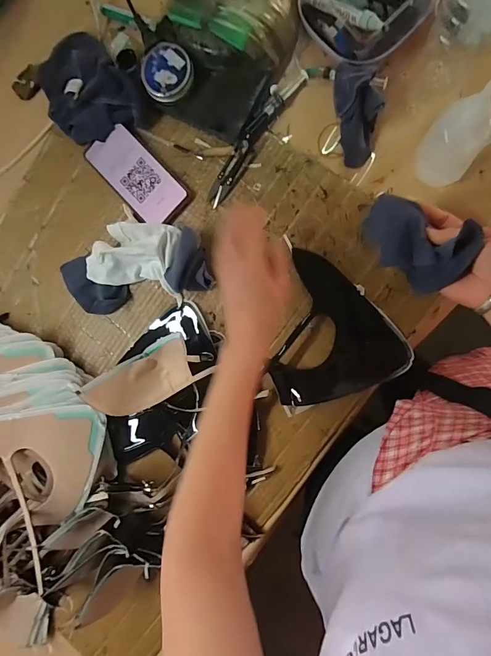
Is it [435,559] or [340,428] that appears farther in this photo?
[340,428]

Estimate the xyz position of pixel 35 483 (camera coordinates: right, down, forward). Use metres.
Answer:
(-0.303, 0.224, 0.540)

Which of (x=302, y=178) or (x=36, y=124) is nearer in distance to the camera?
(x=302, y=178)

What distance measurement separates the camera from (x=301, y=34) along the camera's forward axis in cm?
49.5

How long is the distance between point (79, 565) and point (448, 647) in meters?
0.500

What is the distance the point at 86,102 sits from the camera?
1.693ft

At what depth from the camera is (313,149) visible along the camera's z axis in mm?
500

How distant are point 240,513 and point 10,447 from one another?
359 millimetres

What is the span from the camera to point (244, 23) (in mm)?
451

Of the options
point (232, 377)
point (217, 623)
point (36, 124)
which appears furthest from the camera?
point (36, 124)

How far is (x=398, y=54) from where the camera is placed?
1.554 feet

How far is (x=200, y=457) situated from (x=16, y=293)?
0.433m

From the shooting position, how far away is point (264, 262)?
15.29 inches

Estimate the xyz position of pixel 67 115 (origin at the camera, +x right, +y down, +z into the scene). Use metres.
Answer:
(-0.253, -0.301, 0.530)

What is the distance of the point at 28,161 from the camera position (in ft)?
1.875

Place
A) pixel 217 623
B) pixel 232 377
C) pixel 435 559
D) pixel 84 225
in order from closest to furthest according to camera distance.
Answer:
pixel 435 559 < pixel 217 623 < pixel 232 377 < pixel 84 225

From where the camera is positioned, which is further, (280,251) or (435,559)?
(280,251)

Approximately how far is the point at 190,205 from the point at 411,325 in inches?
13.40

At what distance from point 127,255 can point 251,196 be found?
0.631 ft

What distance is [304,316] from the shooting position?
50.3 centimetres

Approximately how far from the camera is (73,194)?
0.560 m

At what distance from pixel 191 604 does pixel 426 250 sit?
1.306 ft

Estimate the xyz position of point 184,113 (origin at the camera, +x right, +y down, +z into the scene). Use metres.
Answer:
(-0.085, -0.299, 0.522)
